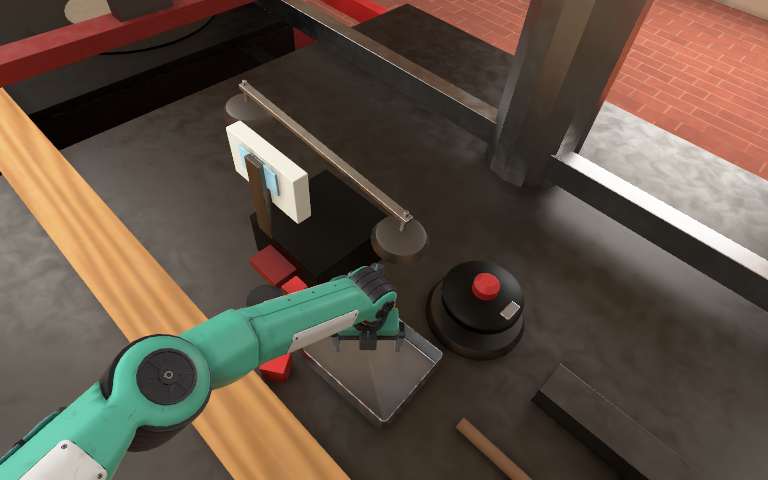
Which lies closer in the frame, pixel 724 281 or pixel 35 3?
pixel 724 281

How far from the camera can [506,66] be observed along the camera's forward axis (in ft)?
5.896

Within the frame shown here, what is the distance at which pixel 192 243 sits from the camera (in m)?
1.173

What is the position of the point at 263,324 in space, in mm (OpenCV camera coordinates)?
(-149, 105, 582)

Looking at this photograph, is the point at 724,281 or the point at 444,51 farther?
the point at 444,51

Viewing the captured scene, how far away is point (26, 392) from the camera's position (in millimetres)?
920

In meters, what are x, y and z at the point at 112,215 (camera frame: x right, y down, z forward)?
(-0.663, -0.060, 1.150)

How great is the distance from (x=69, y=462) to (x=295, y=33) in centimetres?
194.3

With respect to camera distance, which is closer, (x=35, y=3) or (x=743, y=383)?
(x=743, y=383)

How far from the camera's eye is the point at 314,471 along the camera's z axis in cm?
81.7

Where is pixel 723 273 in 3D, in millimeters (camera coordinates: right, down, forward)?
(802, 79, 1113)

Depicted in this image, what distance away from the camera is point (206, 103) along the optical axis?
1.536 meters

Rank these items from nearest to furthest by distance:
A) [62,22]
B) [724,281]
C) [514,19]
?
[724,281] → [62,22] → [514,19]

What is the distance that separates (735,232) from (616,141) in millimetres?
438

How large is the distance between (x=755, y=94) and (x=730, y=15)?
132.5cm

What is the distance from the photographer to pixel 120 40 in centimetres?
148.5

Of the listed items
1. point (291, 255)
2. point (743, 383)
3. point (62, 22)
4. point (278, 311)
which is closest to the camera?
point (278, 311)

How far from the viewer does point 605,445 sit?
871 millimetres

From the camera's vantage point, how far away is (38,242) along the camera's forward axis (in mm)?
1146

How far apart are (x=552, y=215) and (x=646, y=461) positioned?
2.157 feet

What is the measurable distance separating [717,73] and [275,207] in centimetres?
400.4

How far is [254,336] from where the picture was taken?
0.564m

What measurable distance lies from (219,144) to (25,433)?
33.82 inches
